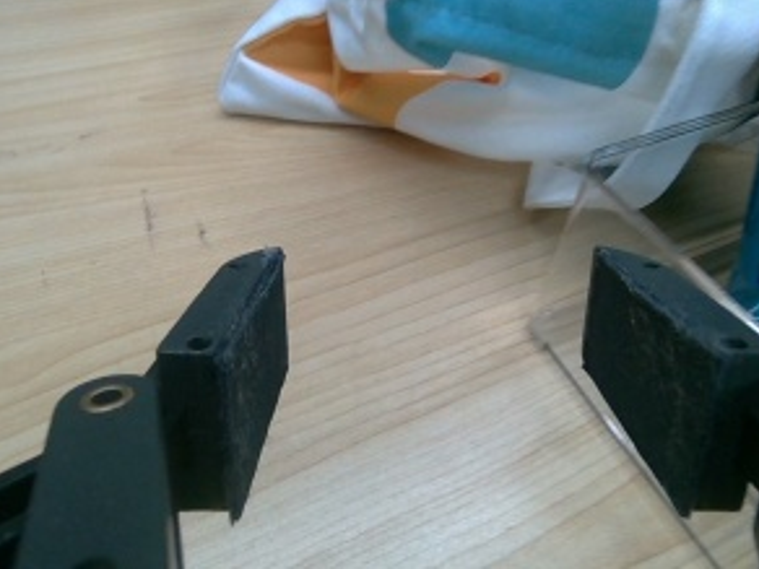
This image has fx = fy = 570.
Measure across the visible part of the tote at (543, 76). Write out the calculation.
True size ≈ 23.5 cm
Edge pixels: (224, 76), (757, 76)
Size in the image = 757 − 224 = 533 px
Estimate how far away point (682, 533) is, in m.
0.17
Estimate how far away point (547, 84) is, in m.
0.21
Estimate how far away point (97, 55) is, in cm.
34.6
